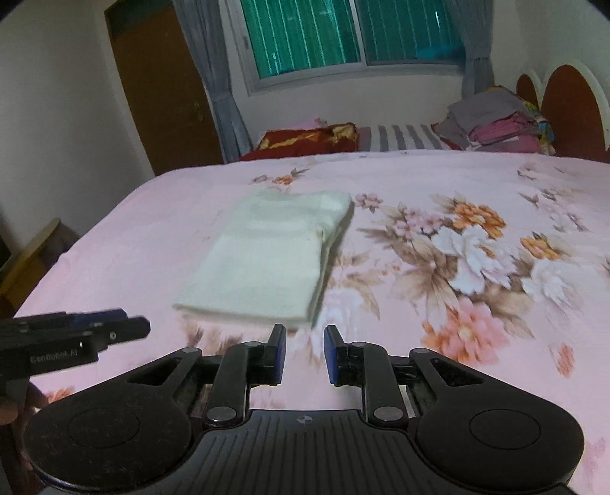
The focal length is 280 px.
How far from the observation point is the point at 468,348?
0.219m

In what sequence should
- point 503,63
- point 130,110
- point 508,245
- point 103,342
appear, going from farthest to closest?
1. point 130,110
2. point 503,63
3. point 508,245
4. point 103,342

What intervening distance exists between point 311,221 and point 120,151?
7.903ft

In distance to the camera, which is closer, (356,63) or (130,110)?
(356,63)

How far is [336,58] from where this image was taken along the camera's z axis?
1.566 metres

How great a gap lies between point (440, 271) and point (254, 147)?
6.574ft

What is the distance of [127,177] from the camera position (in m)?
2.085

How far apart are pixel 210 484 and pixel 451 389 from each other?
61 mm

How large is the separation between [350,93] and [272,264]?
5.866 ft

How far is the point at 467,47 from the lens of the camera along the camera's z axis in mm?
1193

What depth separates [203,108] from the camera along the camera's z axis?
180.5 centimetres

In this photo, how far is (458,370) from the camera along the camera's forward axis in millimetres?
73

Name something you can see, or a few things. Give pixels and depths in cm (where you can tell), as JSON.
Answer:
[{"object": "brown door", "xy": [160, 88], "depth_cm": 171.8}, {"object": "red pillow", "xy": [305, 139], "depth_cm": 141.0}, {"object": "red headboard", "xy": [568, 110]}]

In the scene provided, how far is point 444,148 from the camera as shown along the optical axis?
128.1 cm

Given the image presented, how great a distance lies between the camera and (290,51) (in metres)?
1.579

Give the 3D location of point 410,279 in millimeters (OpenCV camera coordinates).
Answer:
(117, 18, 301)

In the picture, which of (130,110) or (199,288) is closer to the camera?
(199,288)

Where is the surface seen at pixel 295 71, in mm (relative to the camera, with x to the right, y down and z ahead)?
(-72, -1362, 1665)
